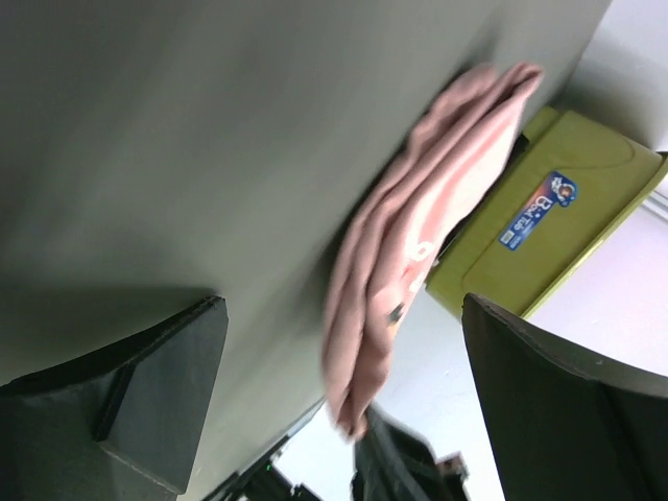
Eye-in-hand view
distance camera the spot at pixel (301, 63)
Roughly is fine. 10 centimeters
How far is it from the spot at pixel (343, 72) over to the spot at pixel (130, 225)? Roughly is fine. 7 centimeters
The spot at pixel (302, 98) from the spot at pixel (467, 368), distance? Roughly is fine. 84 centimeters
Which is farther from the spot the photo was taken from, the spot at pixel (389, 445) or the spot at pixel (130, 225)? the spot at pixel (389, 445)
Would you say the spot at pixel (467, 368) lies more than 70 centimeters from where the camera is? yes
